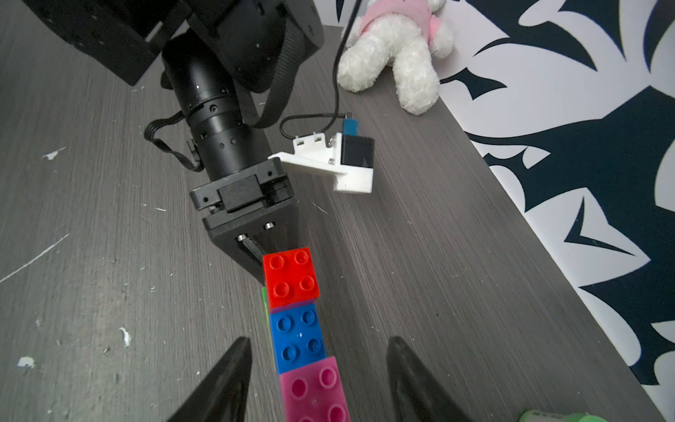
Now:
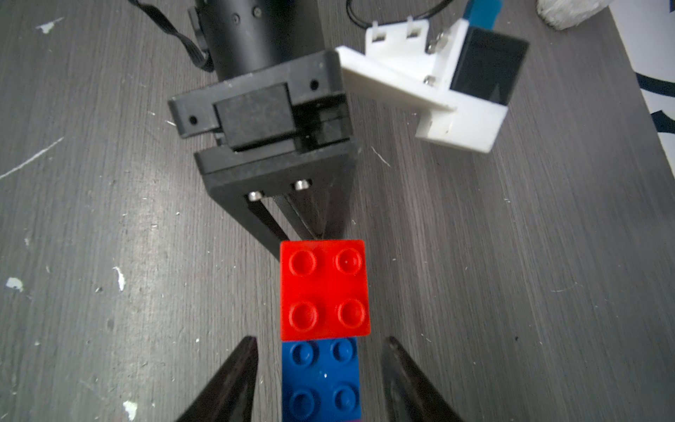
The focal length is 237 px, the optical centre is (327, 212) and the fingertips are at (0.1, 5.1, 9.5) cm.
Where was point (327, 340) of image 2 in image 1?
[297, 309]
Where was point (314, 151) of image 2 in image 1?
[274, 205]
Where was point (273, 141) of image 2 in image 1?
[251, 203]
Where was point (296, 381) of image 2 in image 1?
[283, 340]
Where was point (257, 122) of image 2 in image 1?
[242, 195]
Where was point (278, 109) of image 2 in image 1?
[253, 187]
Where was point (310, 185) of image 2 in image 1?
[274, 225]
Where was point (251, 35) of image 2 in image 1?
[231, 153]
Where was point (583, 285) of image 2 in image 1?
[470, 269]
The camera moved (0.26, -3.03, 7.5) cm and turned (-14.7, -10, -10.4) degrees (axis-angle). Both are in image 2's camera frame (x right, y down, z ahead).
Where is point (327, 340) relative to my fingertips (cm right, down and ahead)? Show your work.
Match in image 1: (297, 309)
Lens distortion: small
Without the rotation = (297, 309) rotated by (14.7, 10, 10.4) degrees = (329, 240)
Shift in y = 240 − 340 = -100 px
Pixels from centre = 240 − 212 = 28 px
Depth = (focal length × move down − pixels from centre × move ahead) ÷ shift = (237 × (-3.03) − 28 × 7.5) ÷ (-100) = (-718.11 − 210) ÷ (-100) = -928.11 ÷ (-100) = 9.3 cm
Right of the camera ≈ 0.0 cm
Down from the camera ≈ 4.7 cm
From the fingertips = (right, down, depth) − fingertips = (0.0, 4.7, 9.3) − (0.1, 5.1, 9.5) = (-0.1, -0.4, -0.2) cm
Between the fingers? yes
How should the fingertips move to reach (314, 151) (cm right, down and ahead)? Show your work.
Match in image 1: (274, 205)
Lens distortion: small, but non-square pixels can throw off triangulation
Estimated depth ≈ 9.7 cm
Right of the camera ≈ -0.5 cm
Down from the camera ≈ -2.3 cm
From the fingertips = (right, down, depth) − fingertips = (-0.5, -2.3, 9.7) − (0.1, 5.1, 9.5) = (-0.6, -7.4, 0.2) cm
Between the fingers? no
